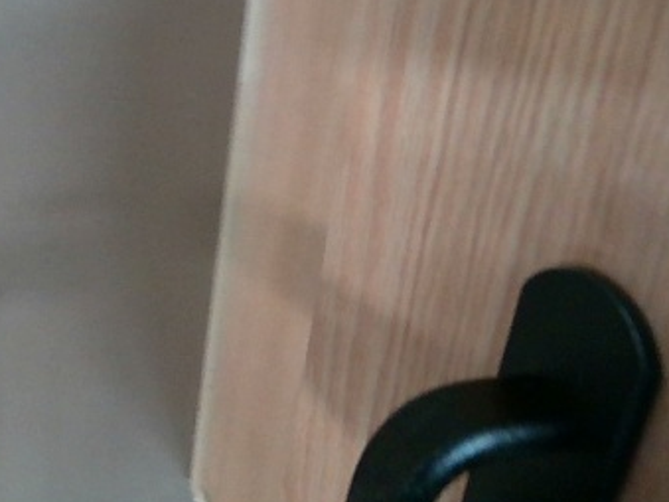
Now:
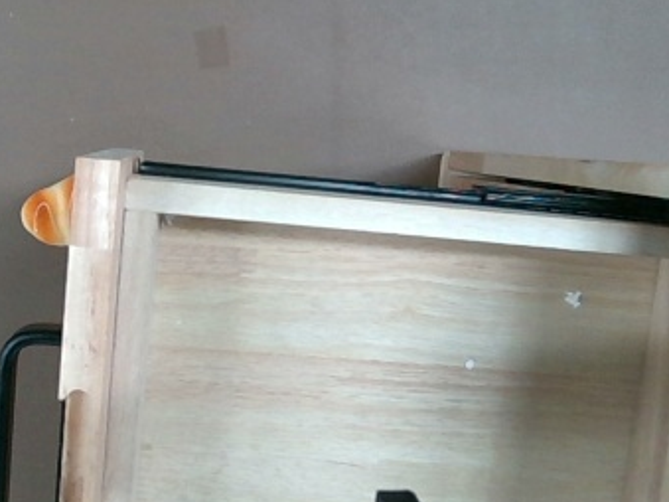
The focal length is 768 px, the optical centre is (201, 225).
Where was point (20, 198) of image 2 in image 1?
out of view
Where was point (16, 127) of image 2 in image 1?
out of view
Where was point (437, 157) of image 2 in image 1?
out of view
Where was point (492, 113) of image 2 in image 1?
out of view
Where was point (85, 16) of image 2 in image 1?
out of view
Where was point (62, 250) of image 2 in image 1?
out of view
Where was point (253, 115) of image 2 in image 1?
out of view
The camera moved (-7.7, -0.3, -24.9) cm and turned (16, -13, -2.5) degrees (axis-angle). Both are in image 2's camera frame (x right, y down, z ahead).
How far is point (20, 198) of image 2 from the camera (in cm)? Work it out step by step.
In image 1: out of view, so can't triangulate
Estimated depth ~ 58.8 cm
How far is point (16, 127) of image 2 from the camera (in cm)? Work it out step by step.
In image 1: out of view, so can't triangulate
Estimated depth ~ 58.1 cm
